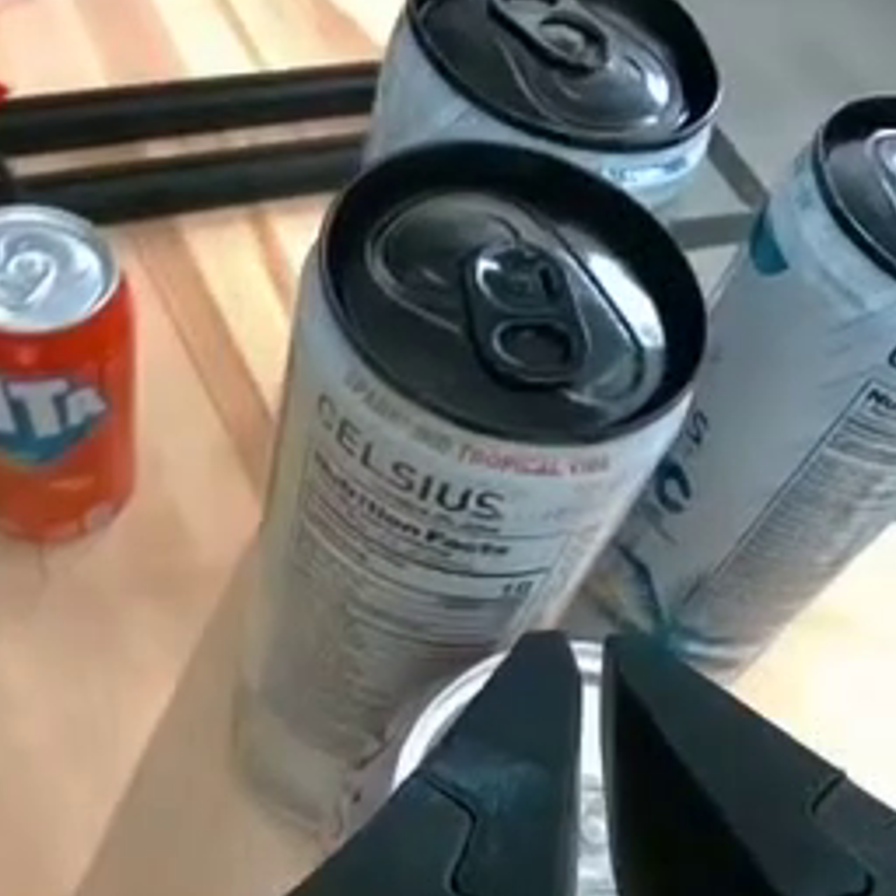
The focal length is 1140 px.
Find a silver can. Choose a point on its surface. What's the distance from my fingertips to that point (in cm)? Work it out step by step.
Where the fingertips would meet: pixel (614, 689), depth ≈ 10.9 cm
Silver can: pixel (498, 316), depth ≈ 14.9 cm
Forward = object depth − fingertip depth = 14.9 − 10.9 = 4.0 cm
Right of the fingertips ≈ -1.1 cm
Down from the fingertips ≈ -4.2 cm
Distance = √(forward² + right² + down²) = √(4.0² + (-1.1)² + (-4.2)²) = 5.9 cm
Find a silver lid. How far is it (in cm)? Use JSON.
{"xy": [26, 260], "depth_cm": 35.9}
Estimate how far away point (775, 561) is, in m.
0.23
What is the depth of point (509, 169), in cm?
16.5
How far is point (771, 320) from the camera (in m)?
0.19
